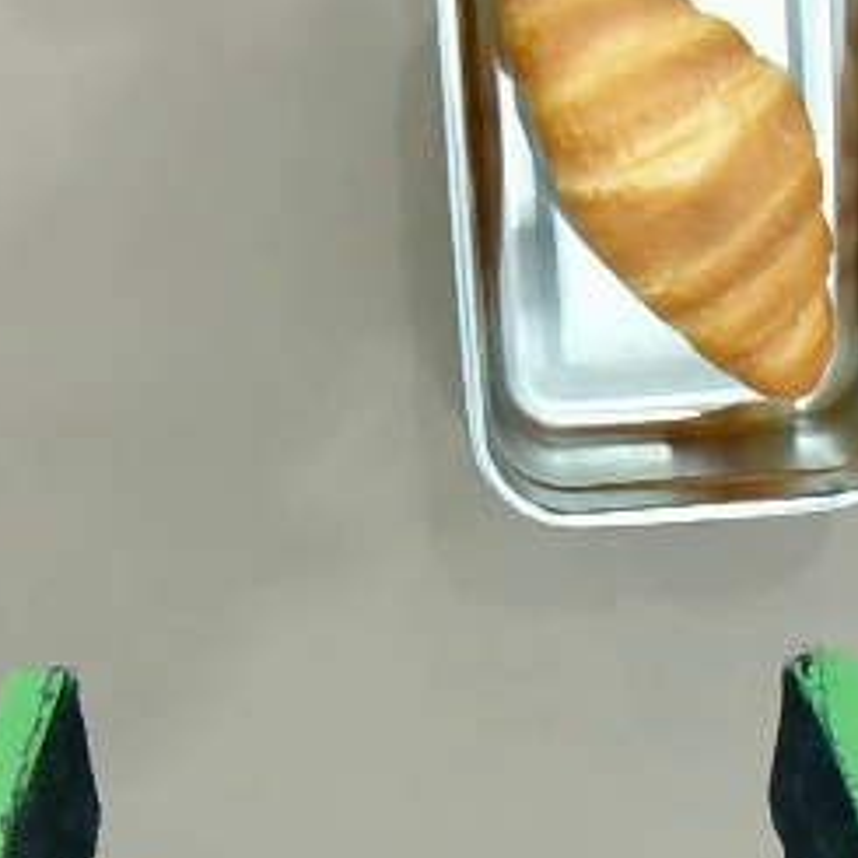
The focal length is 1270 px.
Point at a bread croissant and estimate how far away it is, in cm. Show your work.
Location: (677, 134)
Edges: (588, 245), (769, 64)
Apparent size = sqrt((769 - 588)^2 + (245 - 64)^2) = 256 px
Real size ≈ 6.7 cm
Distance = focal length * real size / apparent size = 1270 * 6.7 / 256 = 33.2 cm
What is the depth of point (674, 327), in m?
0.349
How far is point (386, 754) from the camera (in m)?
0.417
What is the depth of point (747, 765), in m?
0.413
